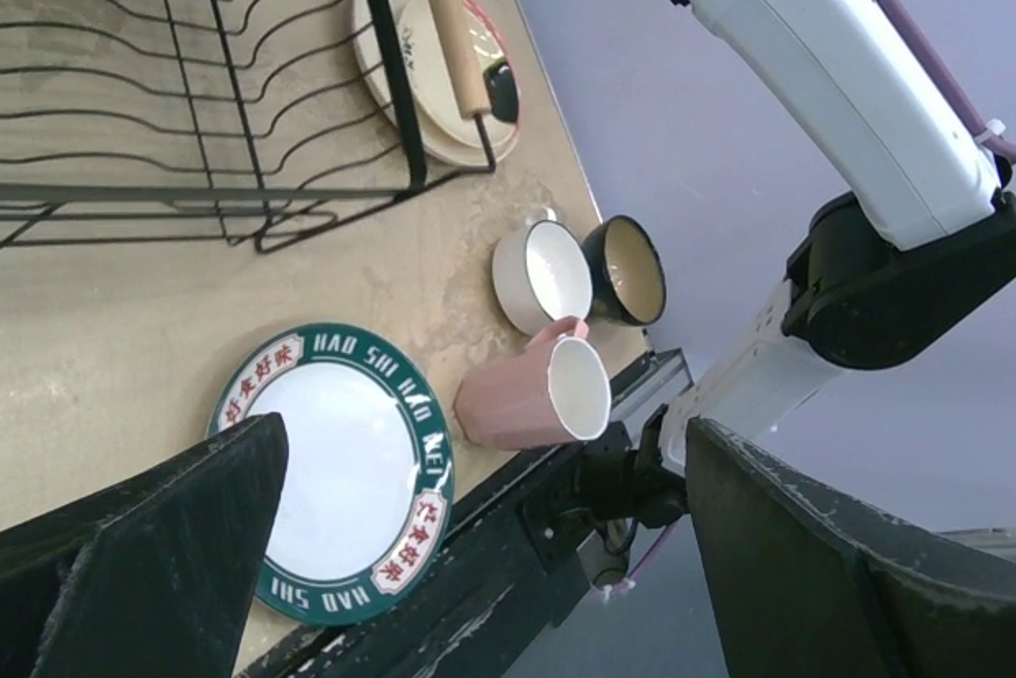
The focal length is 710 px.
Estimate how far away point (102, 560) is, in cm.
8.1
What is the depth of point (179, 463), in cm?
10.9
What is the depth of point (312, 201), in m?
0.541
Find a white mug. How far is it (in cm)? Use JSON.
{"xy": [540, 268], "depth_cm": 66.9}
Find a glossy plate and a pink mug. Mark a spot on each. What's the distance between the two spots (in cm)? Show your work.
Glossy plate: pixel (332, 378), depth ≈ 50.6 cm
Pink mug: pixel (535, 396), depth ≈ 53.4 cm
Difference in the image plane ≈ 14.7 cm
Depth difference = 53.4 - 50.6 = 2.8 cm
Total distance = sqrt(difference in the image plane^2 + depth difference^2) = sqrt(14.7^2 + 2.8^2) = 15.0 cm
